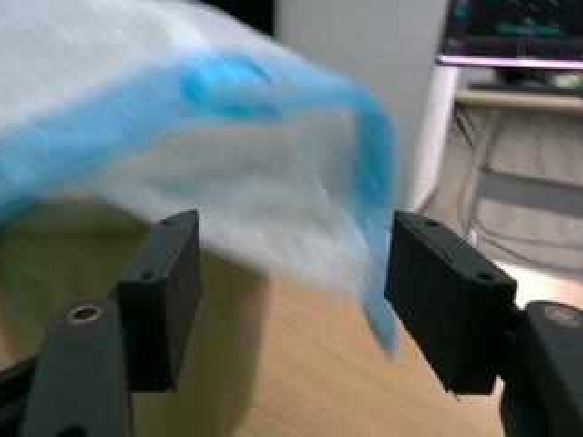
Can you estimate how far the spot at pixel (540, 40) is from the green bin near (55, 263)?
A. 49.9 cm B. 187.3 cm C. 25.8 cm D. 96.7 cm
B
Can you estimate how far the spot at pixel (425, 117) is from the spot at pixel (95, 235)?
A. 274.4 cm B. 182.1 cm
B
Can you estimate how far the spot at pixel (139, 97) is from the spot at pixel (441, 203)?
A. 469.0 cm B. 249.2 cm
B
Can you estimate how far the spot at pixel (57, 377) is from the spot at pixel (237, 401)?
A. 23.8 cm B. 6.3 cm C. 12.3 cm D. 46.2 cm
A
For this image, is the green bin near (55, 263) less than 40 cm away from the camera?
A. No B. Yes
B
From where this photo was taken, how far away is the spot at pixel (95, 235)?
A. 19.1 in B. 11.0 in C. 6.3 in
C
